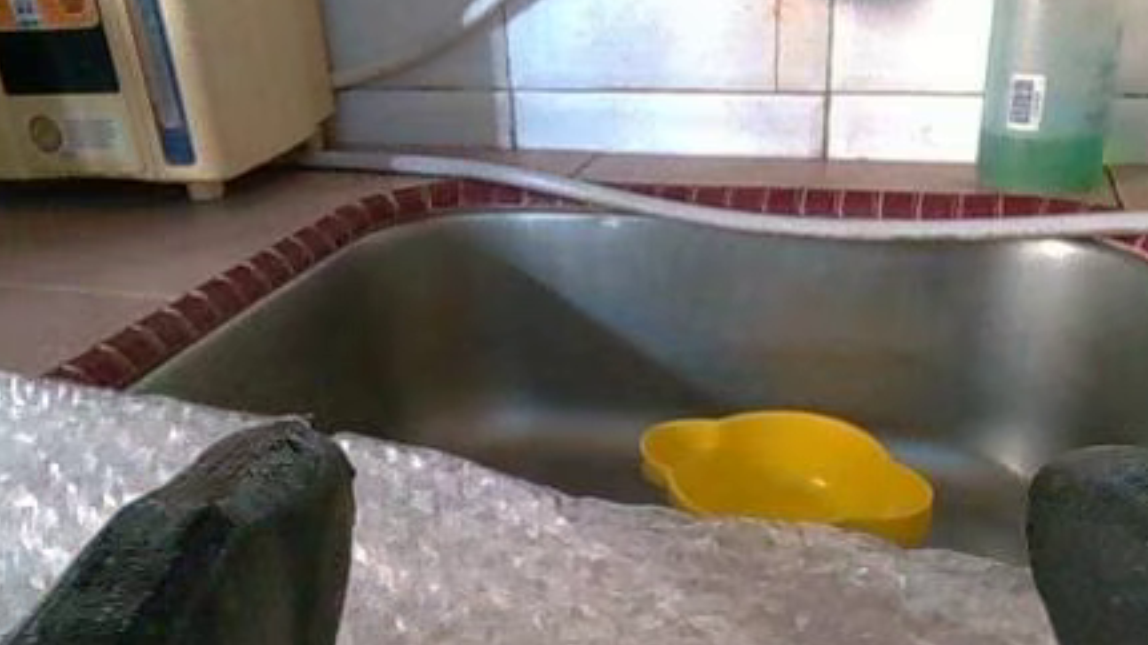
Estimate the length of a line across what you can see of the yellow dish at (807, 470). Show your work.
Real size ~ 14.2 cm
Edges: (639, 446), (931, 489)
Size in the image = sqrt((931 - 639)**2 + (489 - 446)**2) = 295 px
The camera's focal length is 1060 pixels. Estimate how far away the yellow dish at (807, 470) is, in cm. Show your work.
Distance = focal length * real size / size in the image = 1060 * 14.2 / 295 = 51.0 cm
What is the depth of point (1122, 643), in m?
0.09
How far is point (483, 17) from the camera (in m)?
0.64
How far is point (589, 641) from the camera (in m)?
0.20
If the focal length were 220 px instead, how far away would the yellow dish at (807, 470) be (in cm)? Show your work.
Distance = focal length * real size / size in the image = 220 * 14.2 / 295 = 10.6 cm
